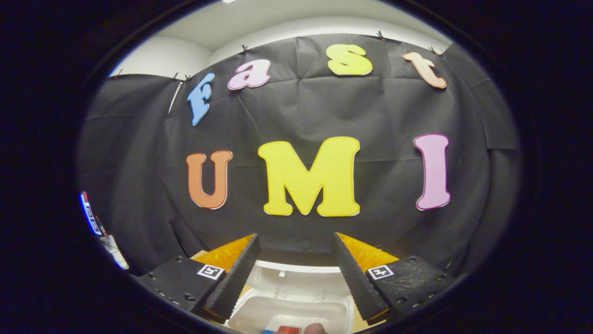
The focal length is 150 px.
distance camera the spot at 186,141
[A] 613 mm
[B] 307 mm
[A] 613 mm

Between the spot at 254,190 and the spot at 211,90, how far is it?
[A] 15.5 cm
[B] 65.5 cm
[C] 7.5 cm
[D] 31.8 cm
[B] 65.5 cm

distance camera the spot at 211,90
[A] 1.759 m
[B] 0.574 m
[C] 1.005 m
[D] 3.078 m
[B] 0.574 m

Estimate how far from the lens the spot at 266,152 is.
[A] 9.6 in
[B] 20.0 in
[B] 20.0 in

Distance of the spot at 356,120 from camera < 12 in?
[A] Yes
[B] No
[B] No

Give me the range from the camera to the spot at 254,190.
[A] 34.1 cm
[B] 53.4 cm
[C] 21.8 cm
[B] 53.4 cm

